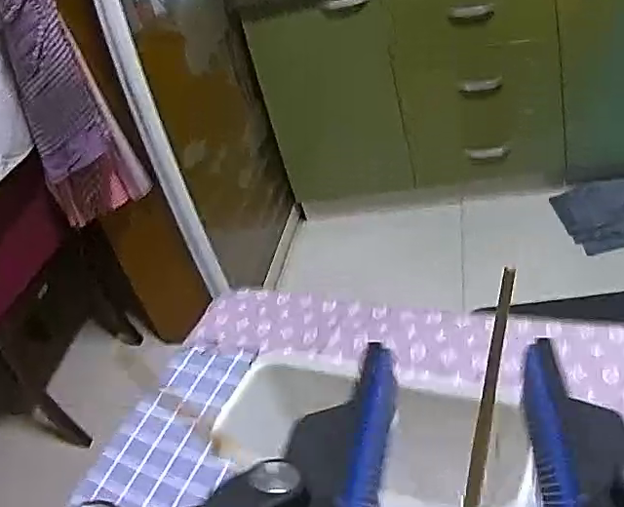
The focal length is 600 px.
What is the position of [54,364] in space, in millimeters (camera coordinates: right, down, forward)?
(-863, 362, 1831)

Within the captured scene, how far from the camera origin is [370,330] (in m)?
0.525

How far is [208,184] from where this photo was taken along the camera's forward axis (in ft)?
4.898

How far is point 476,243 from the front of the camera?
1.732 m

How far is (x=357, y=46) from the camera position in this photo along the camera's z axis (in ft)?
5.300

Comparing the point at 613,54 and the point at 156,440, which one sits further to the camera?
the point at 613,54

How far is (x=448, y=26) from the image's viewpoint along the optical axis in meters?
1.525

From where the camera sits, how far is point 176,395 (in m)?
0.531

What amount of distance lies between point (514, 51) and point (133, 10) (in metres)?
1.012

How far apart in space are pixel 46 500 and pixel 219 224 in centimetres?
88.7

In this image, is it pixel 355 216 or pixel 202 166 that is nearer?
pixel 202 166

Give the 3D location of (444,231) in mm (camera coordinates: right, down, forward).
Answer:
(406, -67, 1824)

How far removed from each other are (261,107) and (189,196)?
595 millimetres

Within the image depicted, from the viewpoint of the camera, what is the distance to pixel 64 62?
114.1 centimetres

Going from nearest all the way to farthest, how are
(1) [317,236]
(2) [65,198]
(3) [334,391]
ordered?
(3) [334,391] < (2) [65,198] < (1) [317,236]

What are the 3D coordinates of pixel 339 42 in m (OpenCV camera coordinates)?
(0.063, -0.589, 1.618)

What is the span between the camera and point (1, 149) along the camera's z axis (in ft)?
3.899

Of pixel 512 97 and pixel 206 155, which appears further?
pixel 512 97

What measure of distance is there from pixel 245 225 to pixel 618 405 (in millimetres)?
1363

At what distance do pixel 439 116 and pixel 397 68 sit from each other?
7.71 inches

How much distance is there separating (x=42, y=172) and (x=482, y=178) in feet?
4.253

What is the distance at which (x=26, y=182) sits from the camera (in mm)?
1383

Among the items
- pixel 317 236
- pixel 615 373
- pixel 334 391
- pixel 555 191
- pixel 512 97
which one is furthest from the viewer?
pixel 317 236
